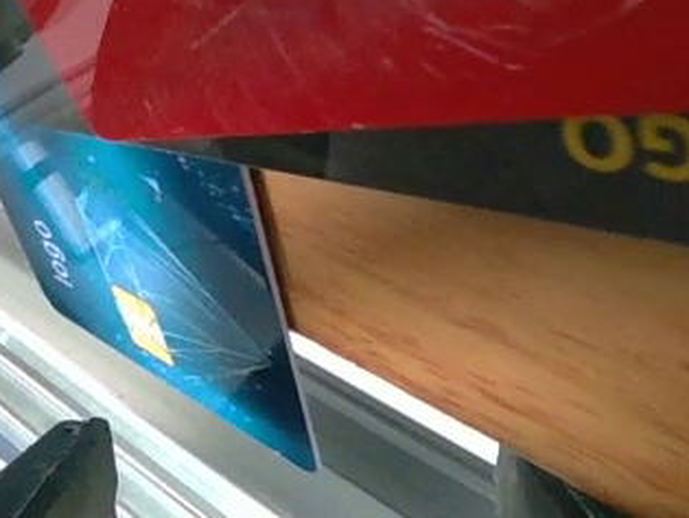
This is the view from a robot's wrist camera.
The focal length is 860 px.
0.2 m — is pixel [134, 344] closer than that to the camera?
yes
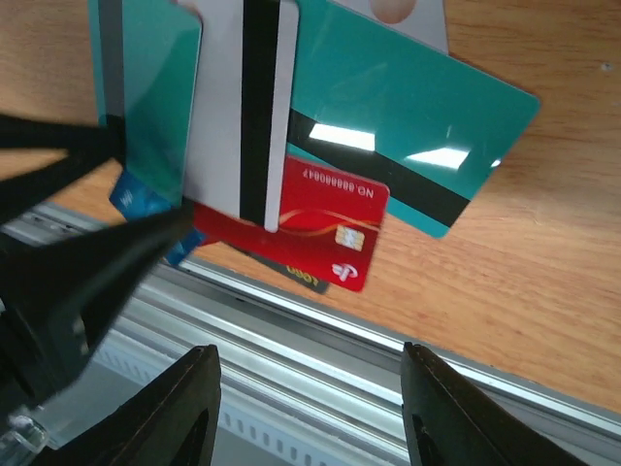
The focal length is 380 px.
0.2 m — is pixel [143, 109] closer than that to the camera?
yes
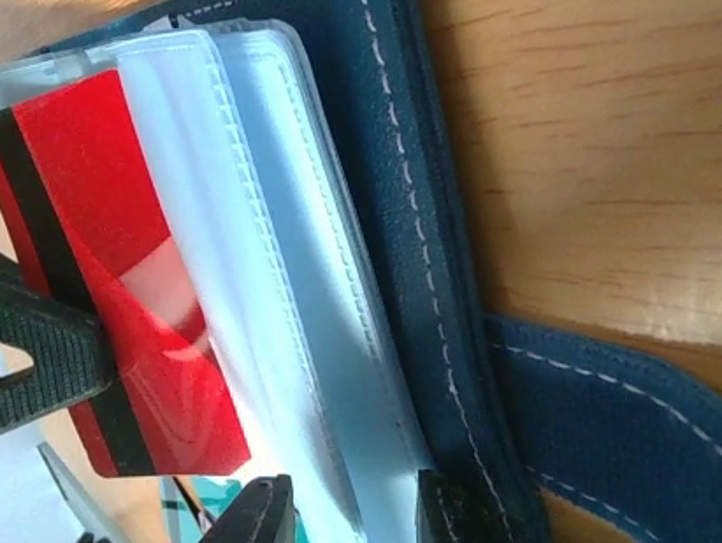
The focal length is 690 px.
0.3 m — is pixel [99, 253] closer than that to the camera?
yes
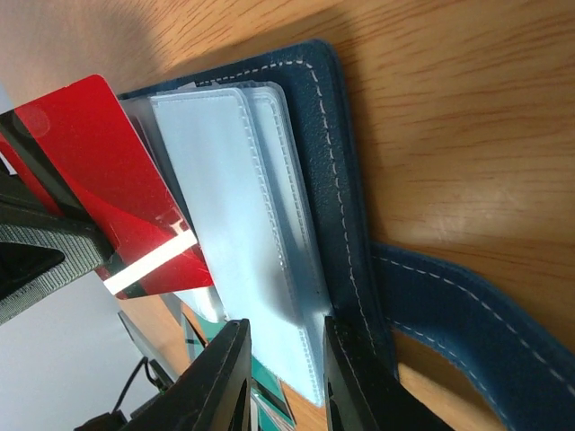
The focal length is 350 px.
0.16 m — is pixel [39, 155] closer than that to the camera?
yes
